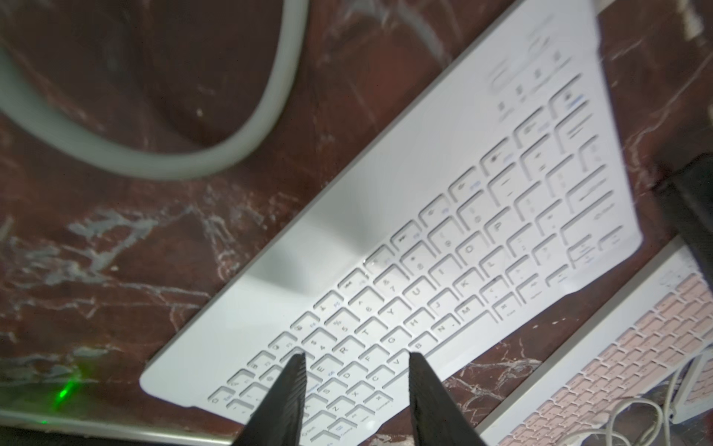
In terms of depth, which comes first from the camera: the spot at [88, 73] or the spot at [444, 215]? Format: JSON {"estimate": "spot at [88, 73]"}
In terms of depth, which comes first from the camera: the spot at [149, 260] or the spot at [583, 197]? Format: JSON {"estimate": "spot at [149, 260]"}
In terms of depth, which comes first from the camera: the spot at [345, 93] or the spot at [185, 312]? Format: JSON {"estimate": "spot at [345, 93]"}
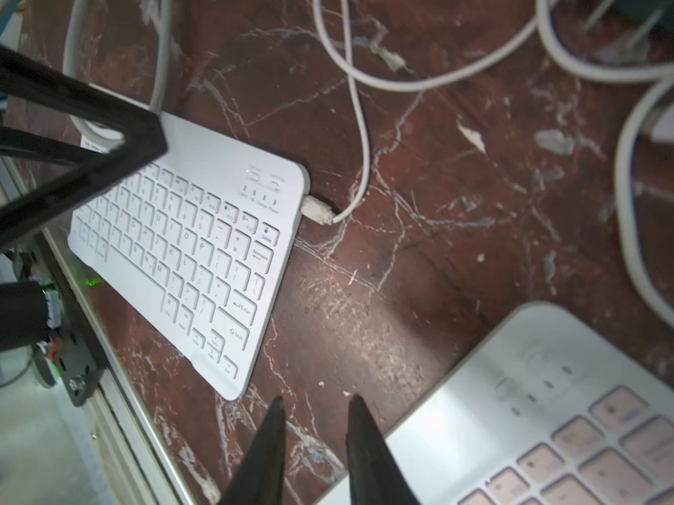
In terms of depth, which comes first from the camera: the spot at [255, 161] or the spot at [535, 75]? Format: JSON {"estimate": "spot at [535, 75]"}
In terms of depth, which comes first from the camera: the spot at [121, 461] or the spot at [258, 414]? Format: JSON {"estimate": "spot at [258, 414]"}
In terms of depth, which comes first from the camera: the spot at [583, 186] or the spot at [7, 31]? Format: JSON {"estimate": "spot at [583, 186]"}
